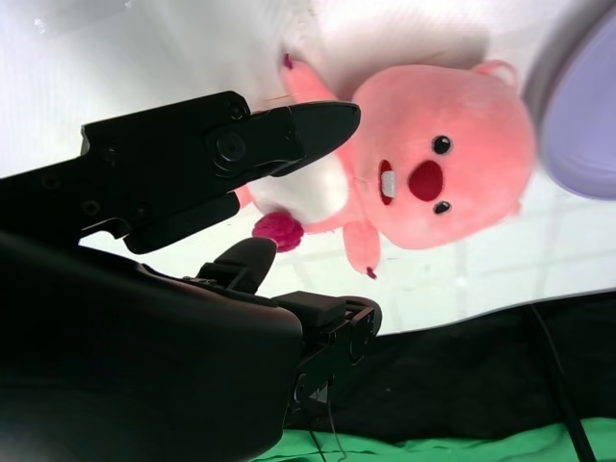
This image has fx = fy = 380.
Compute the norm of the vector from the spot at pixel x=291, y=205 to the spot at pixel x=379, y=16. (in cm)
16.7cm.
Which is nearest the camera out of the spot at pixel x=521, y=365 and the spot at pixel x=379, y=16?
The spot at pixel x=379, y=16.
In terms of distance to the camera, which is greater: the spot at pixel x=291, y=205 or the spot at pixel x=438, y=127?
The spot at pixel x=291, y=205.
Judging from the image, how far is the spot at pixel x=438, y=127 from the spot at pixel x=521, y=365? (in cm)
76.1cm.
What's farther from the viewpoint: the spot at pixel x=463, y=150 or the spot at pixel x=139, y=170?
The spot at pixel x=463, y=150.
